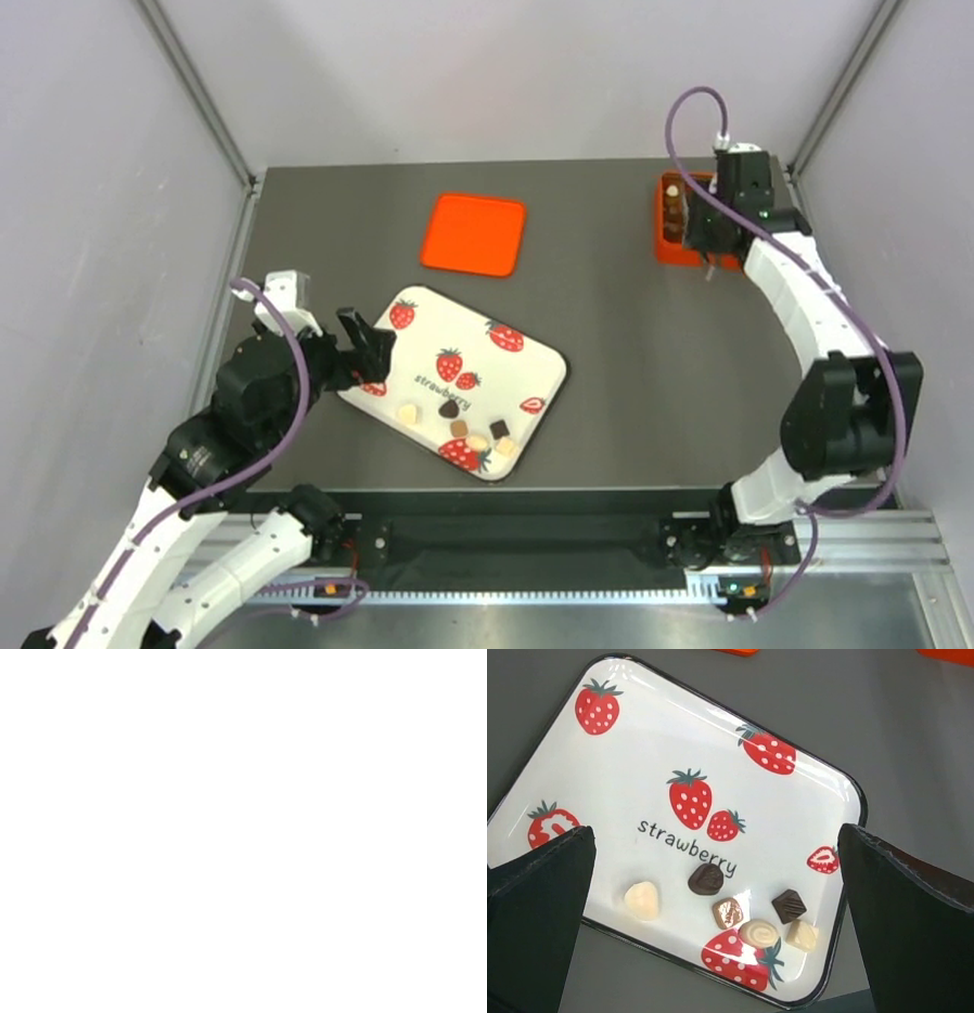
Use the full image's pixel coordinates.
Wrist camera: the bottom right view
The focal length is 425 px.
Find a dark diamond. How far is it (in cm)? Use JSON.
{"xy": [789, 903], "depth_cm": 42.4}
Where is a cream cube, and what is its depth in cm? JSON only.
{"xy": [802, 934], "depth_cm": 42.0}
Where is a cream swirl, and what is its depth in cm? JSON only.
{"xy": [758, 932], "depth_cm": 40.6}
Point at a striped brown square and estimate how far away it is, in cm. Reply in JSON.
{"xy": [728, 911], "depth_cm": 40.8}
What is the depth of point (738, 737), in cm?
48.2
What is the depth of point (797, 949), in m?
0.42
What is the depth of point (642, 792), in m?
0.43
